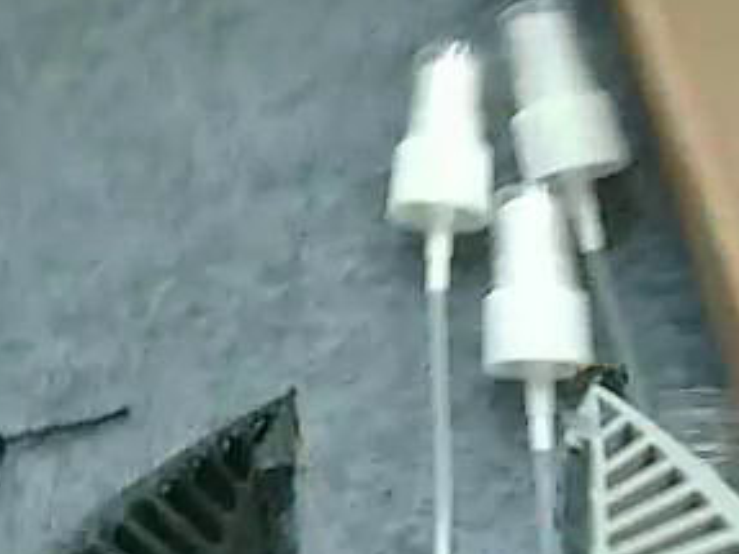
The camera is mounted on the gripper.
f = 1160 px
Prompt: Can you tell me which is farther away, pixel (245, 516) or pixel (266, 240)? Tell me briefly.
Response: Pixel (266, 240).

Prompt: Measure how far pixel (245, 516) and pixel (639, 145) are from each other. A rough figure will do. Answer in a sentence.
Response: It's about 7 inches.

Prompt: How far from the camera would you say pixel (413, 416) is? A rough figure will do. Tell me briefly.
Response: Roughly 10 inches from the viewpoint.

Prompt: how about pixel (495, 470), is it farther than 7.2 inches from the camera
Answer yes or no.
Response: Yes.

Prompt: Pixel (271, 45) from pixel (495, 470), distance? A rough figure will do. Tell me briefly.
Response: Close to 5 inches.

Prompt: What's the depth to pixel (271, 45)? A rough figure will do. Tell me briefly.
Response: 11 inches, roughly.

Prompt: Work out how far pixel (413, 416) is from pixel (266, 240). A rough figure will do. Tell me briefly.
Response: Around 2 inches, point to point.

